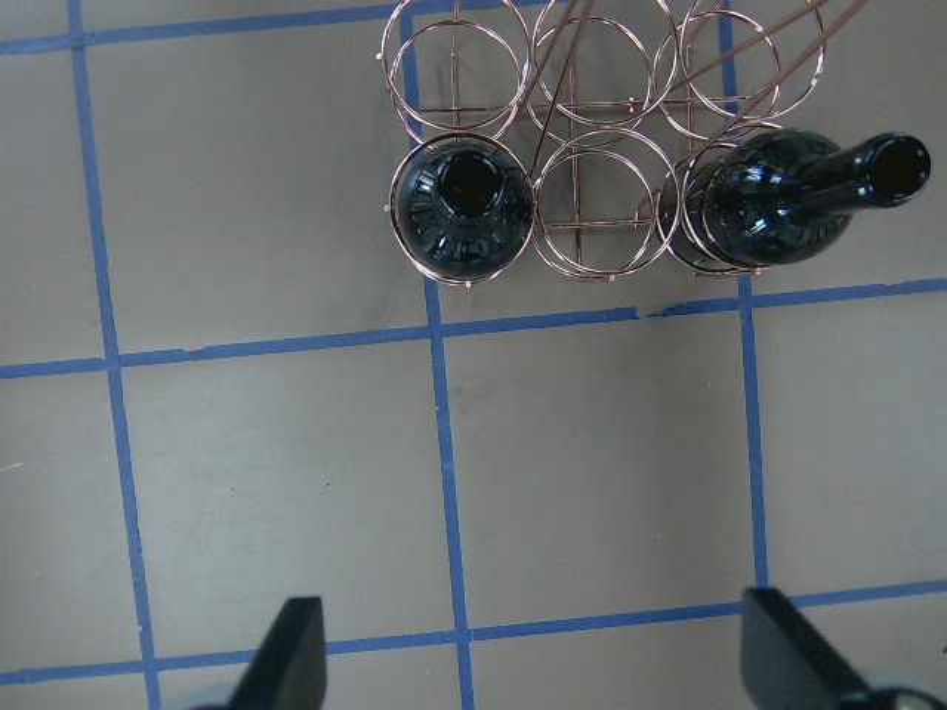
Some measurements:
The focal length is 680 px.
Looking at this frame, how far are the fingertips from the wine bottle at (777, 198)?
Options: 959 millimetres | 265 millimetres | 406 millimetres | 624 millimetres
265 millimetres
